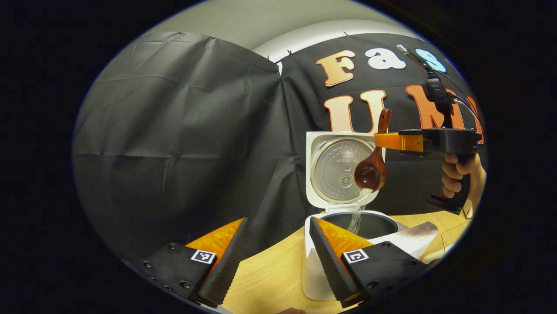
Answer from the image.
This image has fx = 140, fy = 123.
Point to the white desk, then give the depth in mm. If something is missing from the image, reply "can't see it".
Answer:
can't see it
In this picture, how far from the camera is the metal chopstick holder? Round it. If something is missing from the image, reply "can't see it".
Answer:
can't see it
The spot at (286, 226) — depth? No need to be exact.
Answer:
795 mm
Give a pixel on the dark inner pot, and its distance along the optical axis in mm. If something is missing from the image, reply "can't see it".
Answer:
(372, 222), 294 mm
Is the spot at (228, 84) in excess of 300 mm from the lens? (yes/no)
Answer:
yes
